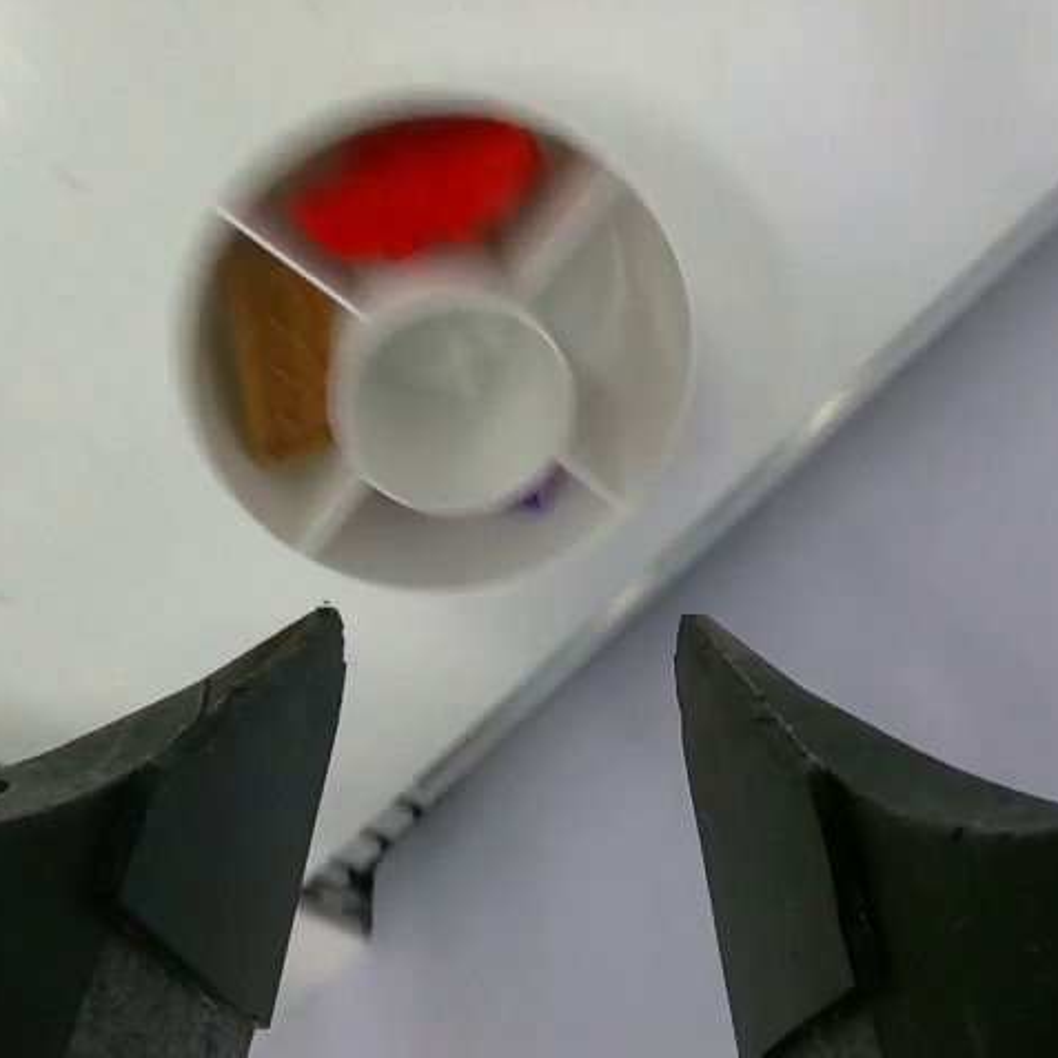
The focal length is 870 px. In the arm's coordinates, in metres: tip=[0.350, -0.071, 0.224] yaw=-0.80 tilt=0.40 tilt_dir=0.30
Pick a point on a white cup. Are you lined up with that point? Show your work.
White cup: pixel (446, 382)
Spot straight below the gripper: (444, 380)
Gap right in the picture ≈ 0.000 m
Gap up in the picture ≈ -0.001 m
Picture right, in the arm's axes = (cos(yaw), sin(yaw)) = (cos(-0.80), sin(-0.80)) = (0.697, -0.717)
Picture up, in the arm's axes = (-sin(yaw), cos(yaw)) = (0.717, 0.697)
Move = gap right × picture right + gap up × picture up = 0.000 × (0.697, -0.717) + (-0.001) × (0.717, 0.697) = (-0.001, -0.001) m
Goal = tip + move = (0.350, -0.071) + (-0.001, -0.001) = (0.349, -0.072) m
Distance to move = √((-0.001)² + (-0.001)²) = 0.001 m
Lined up (within 0.02 m)? 0.001 < 0.02, so yes
